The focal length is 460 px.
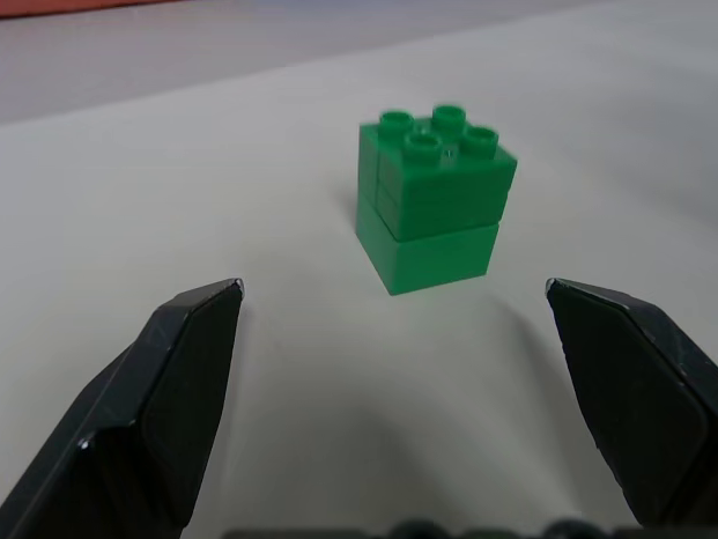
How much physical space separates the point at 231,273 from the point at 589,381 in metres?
0.09

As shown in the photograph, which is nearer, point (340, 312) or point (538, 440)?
point (538, 440)

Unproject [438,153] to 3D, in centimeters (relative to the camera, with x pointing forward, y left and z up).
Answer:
(10.5, -1.8, 2.7)

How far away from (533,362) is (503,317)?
0.051 feet

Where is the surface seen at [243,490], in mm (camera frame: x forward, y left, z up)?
(86, 22, -42)

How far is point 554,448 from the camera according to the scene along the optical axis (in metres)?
0.10

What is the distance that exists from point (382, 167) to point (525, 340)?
57mm

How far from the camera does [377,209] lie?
0.12 metres

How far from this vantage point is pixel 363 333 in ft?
0.39

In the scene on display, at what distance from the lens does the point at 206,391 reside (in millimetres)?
82

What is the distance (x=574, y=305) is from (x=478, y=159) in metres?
0.04

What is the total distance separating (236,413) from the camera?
0.10 metres

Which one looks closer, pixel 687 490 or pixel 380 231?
pixel 687 490

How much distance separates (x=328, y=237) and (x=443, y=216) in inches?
1.77

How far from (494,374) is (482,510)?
3.3 cm

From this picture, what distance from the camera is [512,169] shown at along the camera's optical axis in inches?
4.30

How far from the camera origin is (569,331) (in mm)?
94

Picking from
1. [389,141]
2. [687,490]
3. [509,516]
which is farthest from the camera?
[389,141]

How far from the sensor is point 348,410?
101 millimetres

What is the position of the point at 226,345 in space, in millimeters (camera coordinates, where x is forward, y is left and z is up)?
(95, 28, -16)

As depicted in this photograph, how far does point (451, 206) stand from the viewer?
0.11 meters

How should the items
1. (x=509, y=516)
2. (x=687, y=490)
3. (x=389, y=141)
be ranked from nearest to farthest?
(x=687, y=490) < (x=509, y=516) < (x=389, y=141)
